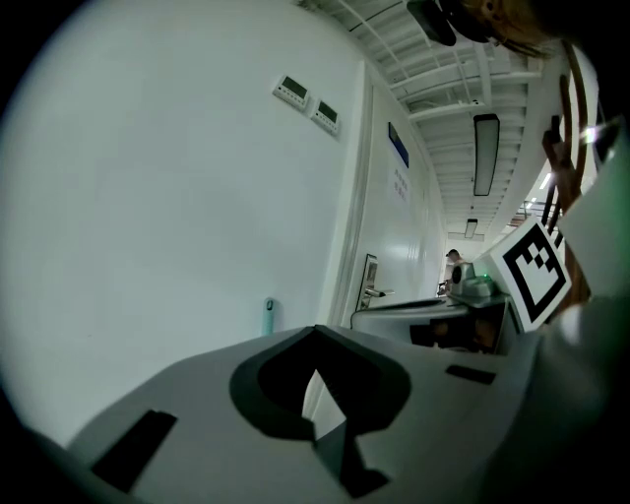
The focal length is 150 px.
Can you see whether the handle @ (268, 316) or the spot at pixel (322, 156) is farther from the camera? the spot at pixel (322, 156)
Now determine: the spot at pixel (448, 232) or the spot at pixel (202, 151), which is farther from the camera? the spot at pixel (448, 232)
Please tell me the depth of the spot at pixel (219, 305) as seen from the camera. about 227 mm
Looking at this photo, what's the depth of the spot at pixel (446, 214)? about 2628 mm
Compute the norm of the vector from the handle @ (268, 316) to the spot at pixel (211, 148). about 332 mm
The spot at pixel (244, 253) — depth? about 253 mm
